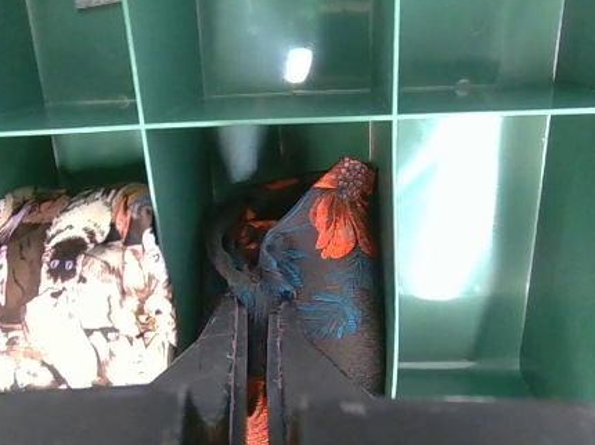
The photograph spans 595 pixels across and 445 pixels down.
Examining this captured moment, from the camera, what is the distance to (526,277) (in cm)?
20.6

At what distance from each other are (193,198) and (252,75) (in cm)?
5.3

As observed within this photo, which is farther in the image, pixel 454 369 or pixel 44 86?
pixel 454 369

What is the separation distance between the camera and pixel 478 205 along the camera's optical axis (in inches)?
7.82

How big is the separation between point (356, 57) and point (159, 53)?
0.235 feet

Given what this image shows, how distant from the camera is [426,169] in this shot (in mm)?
196

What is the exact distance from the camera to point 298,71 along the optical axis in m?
0.188

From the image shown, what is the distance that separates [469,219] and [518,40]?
6.2 centimetres

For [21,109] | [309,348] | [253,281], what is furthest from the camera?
[21,109]

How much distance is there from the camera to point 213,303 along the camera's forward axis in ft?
0.479

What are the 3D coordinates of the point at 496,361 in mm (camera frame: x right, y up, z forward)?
(79, -56, 218)

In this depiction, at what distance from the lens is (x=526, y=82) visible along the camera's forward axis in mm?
185

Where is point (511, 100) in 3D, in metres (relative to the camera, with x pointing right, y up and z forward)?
(0.056, 0.032, 0.146)

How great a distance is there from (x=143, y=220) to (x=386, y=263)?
66mm

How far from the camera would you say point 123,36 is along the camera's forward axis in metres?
0.187

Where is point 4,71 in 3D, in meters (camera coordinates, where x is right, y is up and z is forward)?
(-0.092, 0.048, 0.168)

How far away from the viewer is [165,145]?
140 millimetres

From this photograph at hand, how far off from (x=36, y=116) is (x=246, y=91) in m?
0.069

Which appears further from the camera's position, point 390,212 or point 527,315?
point 527,315

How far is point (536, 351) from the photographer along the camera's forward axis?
7.81 inches

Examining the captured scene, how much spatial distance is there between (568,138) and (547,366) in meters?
0.077

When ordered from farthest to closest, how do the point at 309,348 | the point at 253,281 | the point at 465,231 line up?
the point at 465,231 > the point at 253,281 > the point at 309,348

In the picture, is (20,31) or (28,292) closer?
(28,292)
